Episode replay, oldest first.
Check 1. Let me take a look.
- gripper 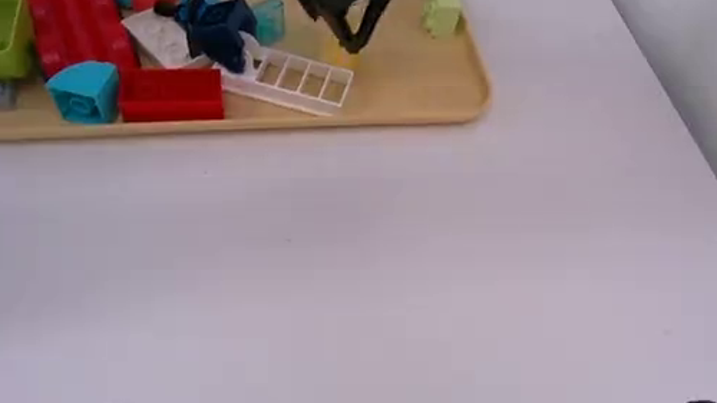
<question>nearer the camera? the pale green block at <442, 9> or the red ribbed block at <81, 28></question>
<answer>red ribbed block</answer>
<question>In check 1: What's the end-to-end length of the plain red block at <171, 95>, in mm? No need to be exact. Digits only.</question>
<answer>65</answer>
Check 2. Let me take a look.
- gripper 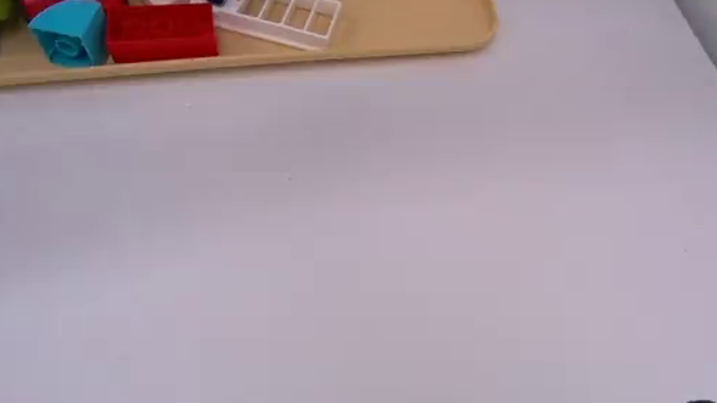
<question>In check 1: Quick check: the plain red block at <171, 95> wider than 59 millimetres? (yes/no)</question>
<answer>no</answer>
